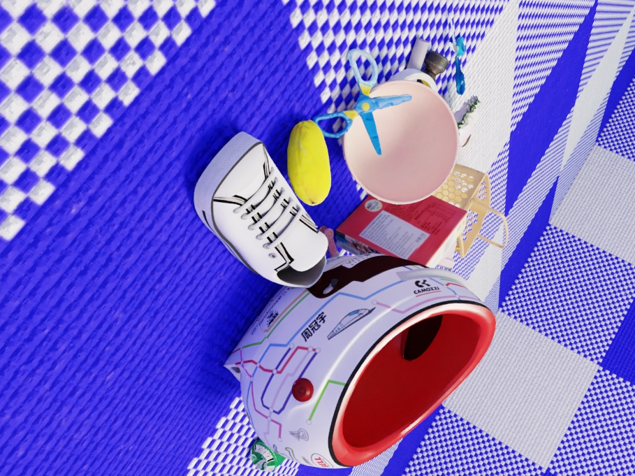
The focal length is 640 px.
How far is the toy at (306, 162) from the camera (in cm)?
69.8
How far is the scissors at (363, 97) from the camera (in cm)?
74.0
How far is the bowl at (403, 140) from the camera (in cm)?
80.9
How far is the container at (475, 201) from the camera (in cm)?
122.4
